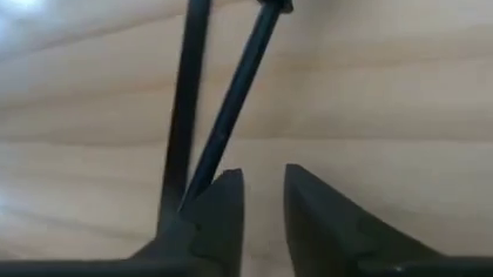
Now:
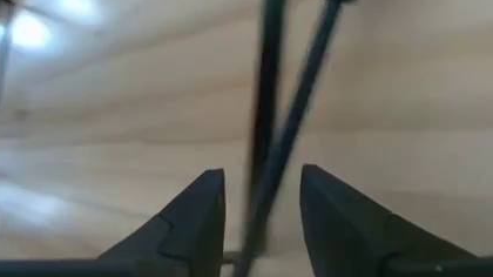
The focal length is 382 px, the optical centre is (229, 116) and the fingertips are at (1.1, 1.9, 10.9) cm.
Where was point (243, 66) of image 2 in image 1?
[167, 68]
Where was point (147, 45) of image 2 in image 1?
[73, 39]
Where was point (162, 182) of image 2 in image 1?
[78, 186]
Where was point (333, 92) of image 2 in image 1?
[258, 100]
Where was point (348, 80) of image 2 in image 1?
[272, 89]
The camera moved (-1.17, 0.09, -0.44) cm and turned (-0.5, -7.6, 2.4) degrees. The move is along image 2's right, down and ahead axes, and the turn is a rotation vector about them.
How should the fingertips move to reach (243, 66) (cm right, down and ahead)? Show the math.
Match in image 1: (167, 68)
Lens distortion: small
With the camera's turn undone = (167, 68) rotated by (0.5, 7.6, -2.4) degrees = (216, 67)
Disparity in x = 216 - 243 = -27 px
Pixels from centre = 216 - 229 = -13 px
Depth = (focal length × move right - pixels from centre × move ahead) / disparity = (382 × (-1.17) - (-13) × (-0.44)) / (-27) = (-446.94 - 5.72) / (-27) = -452.66 / (-27) = 16.8 cm
Right of the camera = (x - centre x) × depth / focal length = (243 - 229) × 16.8 / 382 = 0.6 cm
Down from the camera = (y - centre y) × depth / focal length = (66 - 116) × 16.8 / 382 = -2.2 cm
Offset = (right, down, depth) - fingertips = (0.6, -2.2, 16.8) - (1.1, 1.9, 10.9) = (-0.5, -4.1, 5.9) cm
Would the fingertips close on that exact spot? no
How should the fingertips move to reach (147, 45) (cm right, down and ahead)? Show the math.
Match in image 1: (73, 39)
Lens distortion: small
With the camera's turn undone = (73, 39) rotated by (0.5, 7.6, -2.4) degrees = (126, 44)
Disparity in x = 126 - 147 = -21 px
Pixels from centre = 126 - 229 = -103 px
Depth = (focal length × move right - pixels from centre × move ahead) / disparity = (382 × (-1.17) - (-103) × (-0.44)) / (-21) = (-446.94 - 45.32) / (-21) = -492.26 / (-21) = 23.4 cm
Right of the camera = (x - centre x) × depth / focal length = (147 - 229) × 23.4 / 382 = -5.0 cm
Down from the camera = (y - centre y) × depth / focal length = (45 - 116) × 23.4 / 382 = -4.3 cm
Offset = (right, down, depth) - fingertips = (-5.0, -4.3, 23.4) - (1.1, 1.9, 10.9) = (-6.1, -6.2, 12.5) cm
Would the fingertips close on that exact spot? no
